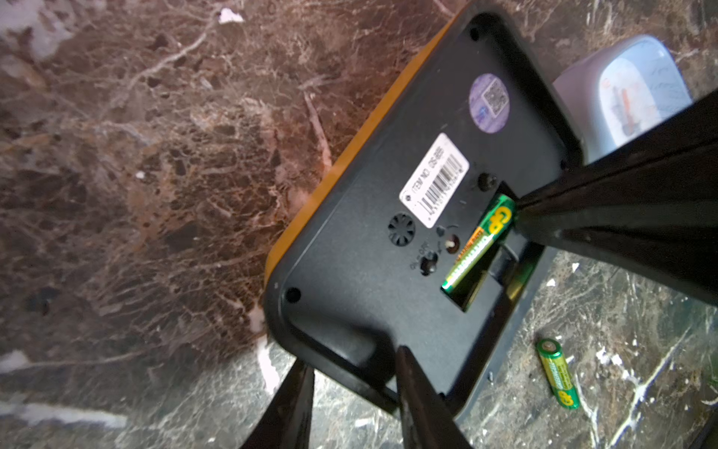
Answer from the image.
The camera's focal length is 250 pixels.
To be in line with the battery located at (549, 347), the fingertips should slide 13cm to the right.
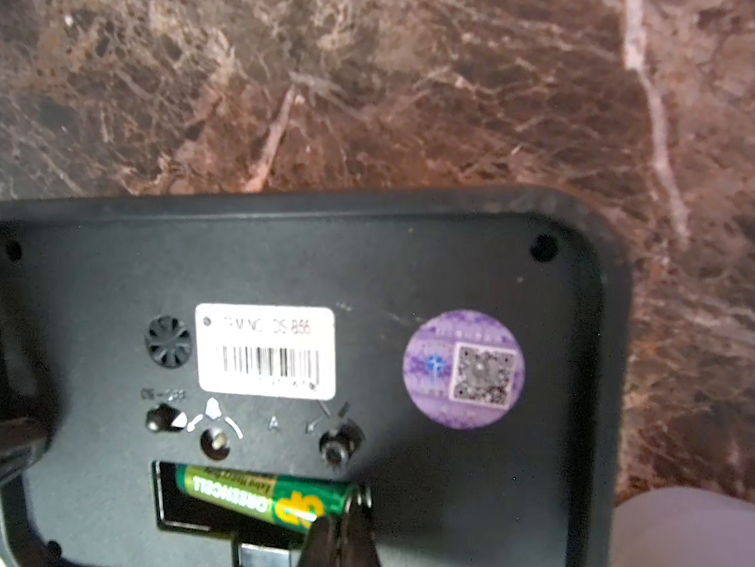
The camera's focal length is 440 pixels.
To be in line with the green battery located at (289, 502), the fingertips should slide 1cm to the left.
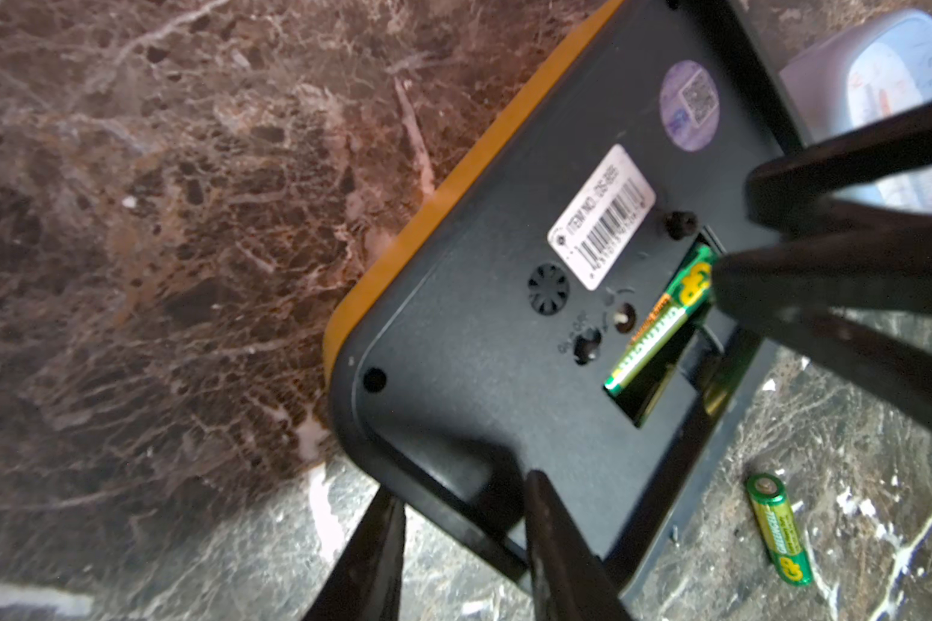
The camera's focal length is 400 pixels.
To be in line with the battery located at (765, 487), the fingertips should slide 13cm to the right.
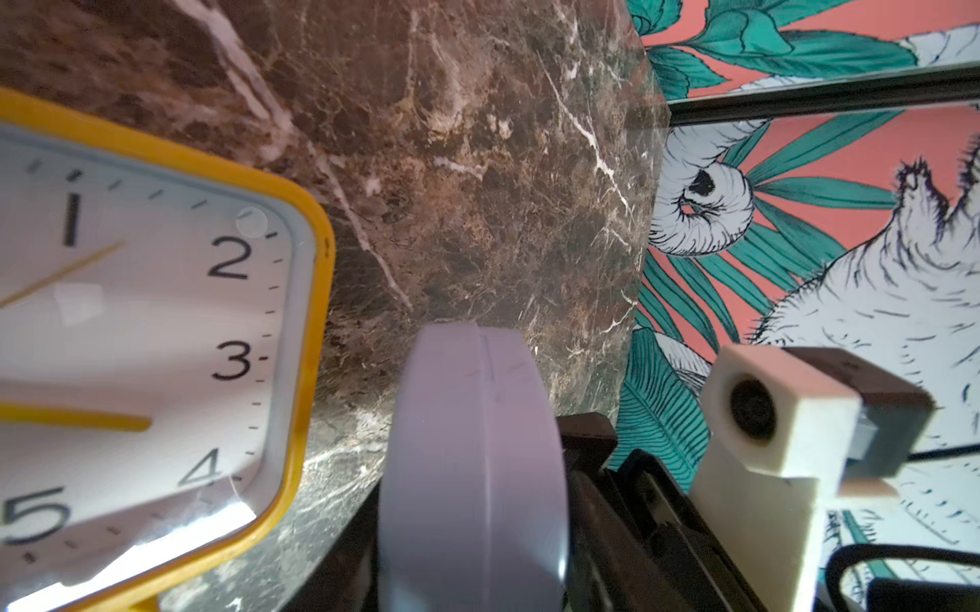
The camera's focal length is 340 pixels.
To be in line with the yellow clock located at (168, 253), the fingertips should slide 8cm to the left.
